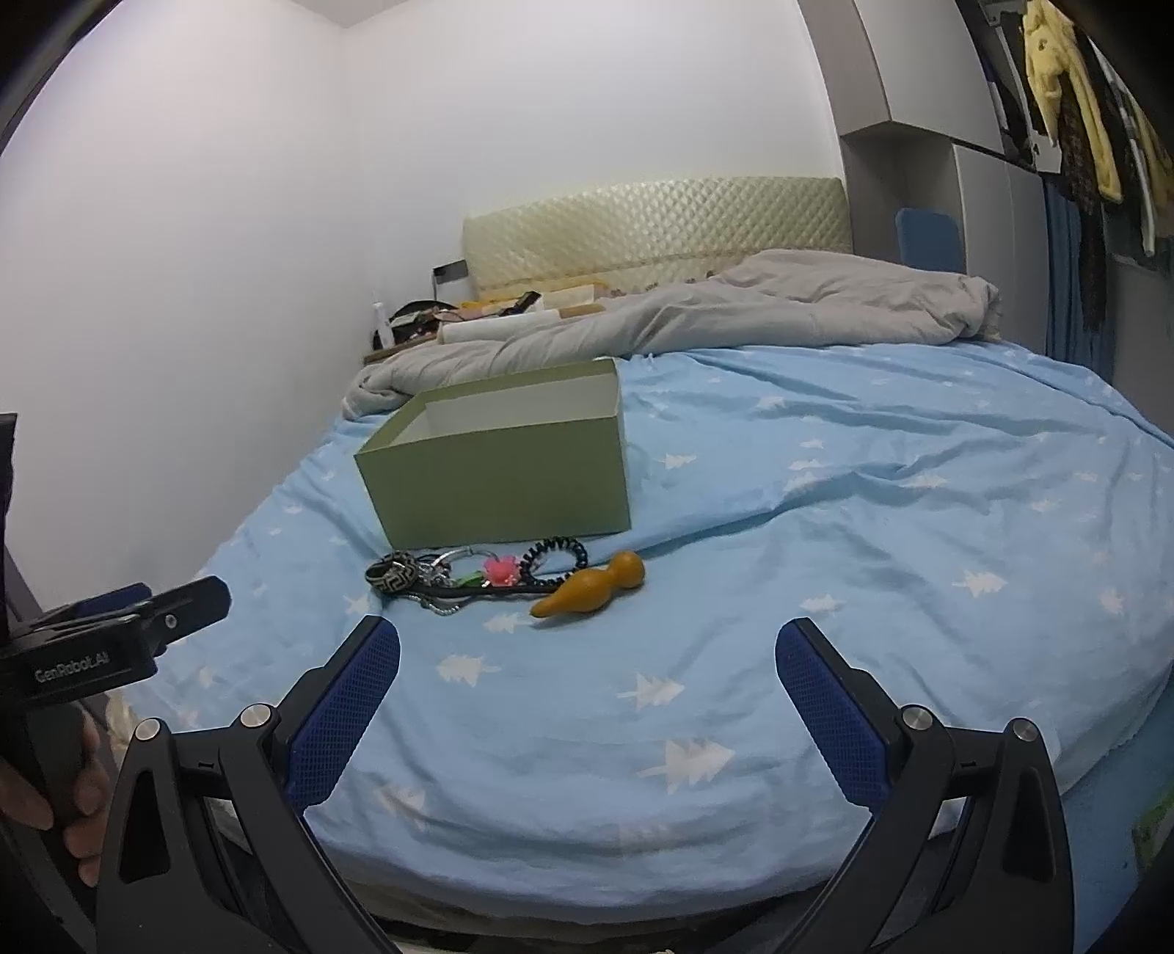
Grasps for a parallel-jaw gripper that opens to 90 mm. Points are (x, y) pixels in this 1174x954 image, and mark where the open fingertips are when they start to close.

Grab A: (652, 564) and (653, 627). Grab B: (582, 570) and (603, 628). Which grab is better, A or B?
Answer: B

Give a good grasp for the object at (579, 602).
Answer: [[550, 583], [634, 613]]

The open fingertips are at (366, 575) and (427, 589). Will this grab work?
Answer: Yes

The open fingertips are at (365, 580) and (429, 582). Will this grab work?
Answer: Yes

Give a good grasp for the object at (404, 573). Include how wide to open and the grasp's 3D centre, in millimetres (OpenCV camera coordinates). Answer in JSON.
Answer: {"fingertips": [[354, 590], [440, 567]], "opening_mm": 85, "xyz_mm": [-162, 78, 364]}

